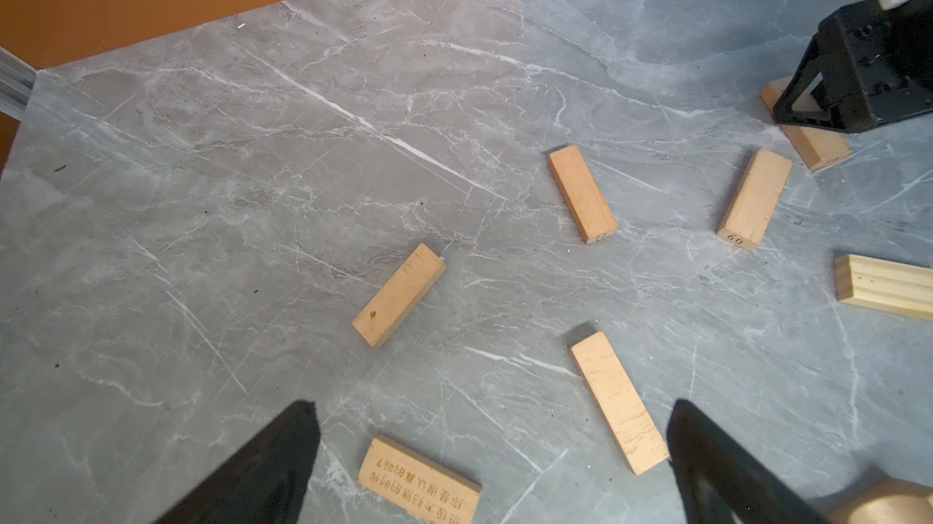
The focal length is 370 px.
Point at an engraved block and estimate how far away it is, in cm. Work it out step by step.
Location: (417, 485)
Edges: (364, 457), (473, 516)
Apparent size = √((473 - 364)² + (516 - 457)²) = 124 px
True size ≈ 7.5 cm
Distance = focal length · true size / apparent size = 370 · 7.5 / 124 = 22.4 cm
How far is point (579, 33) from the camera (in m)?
0.370
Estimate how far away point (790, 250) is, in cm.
26.7
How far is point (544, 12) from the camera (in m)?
0.388
